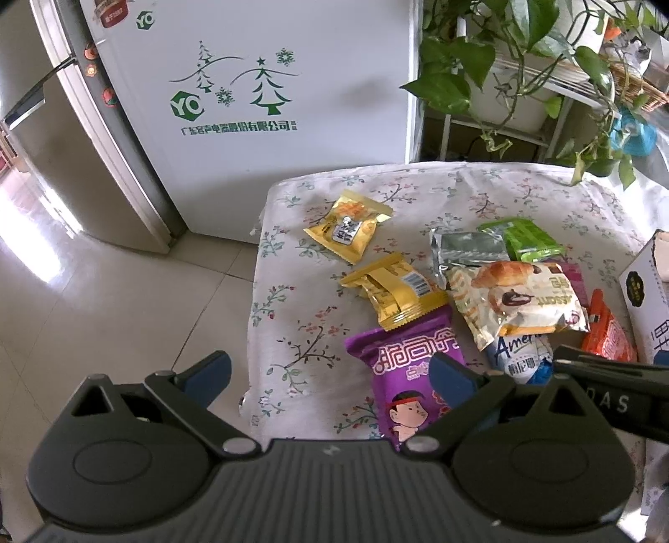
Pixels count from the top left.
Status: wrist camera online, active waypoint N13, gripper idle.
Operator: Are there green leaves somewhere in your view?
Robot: Yes, there is a leafy green plant near the top right.
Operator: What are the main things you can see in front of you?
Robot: Snack packets, a covered table, a plant, a box
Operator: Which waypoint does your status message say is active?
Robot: The active waypoint is N13.
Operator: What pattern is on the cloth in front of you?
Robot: Sprigs of flowers and leaves
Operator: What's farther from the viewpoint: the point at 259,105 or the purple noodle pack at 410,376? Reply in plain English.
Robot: Of the two, the point at 259,105 and the purple noodle pack at 410,376, the farther is the point at 259,105.
